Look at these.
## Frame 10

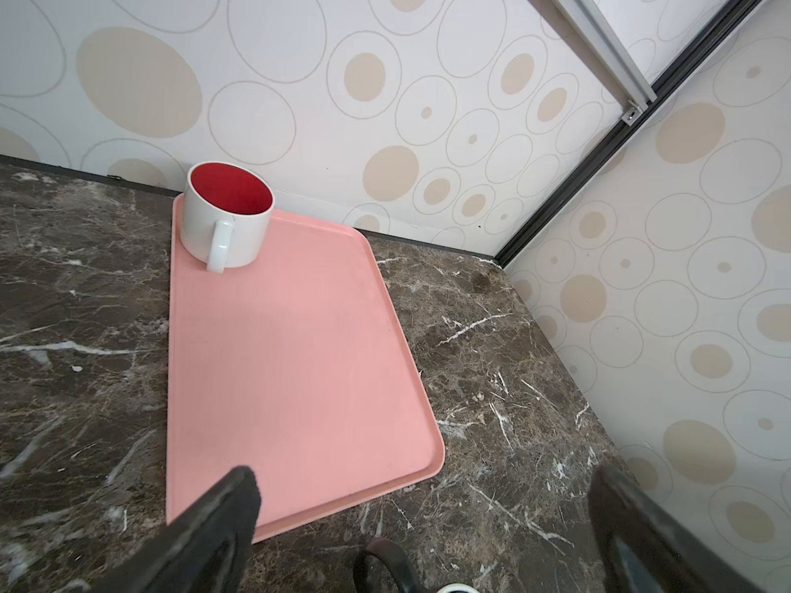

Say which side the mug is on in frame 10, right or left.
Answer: left
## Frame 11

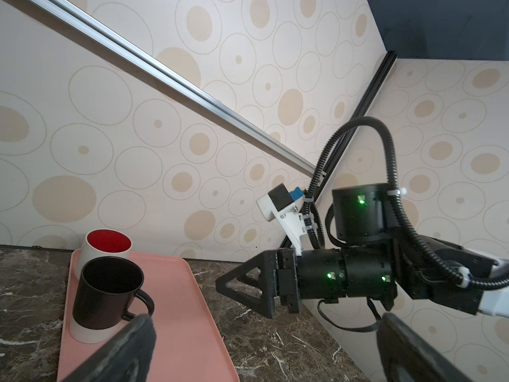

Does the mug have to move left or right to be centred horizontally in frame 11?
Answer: right
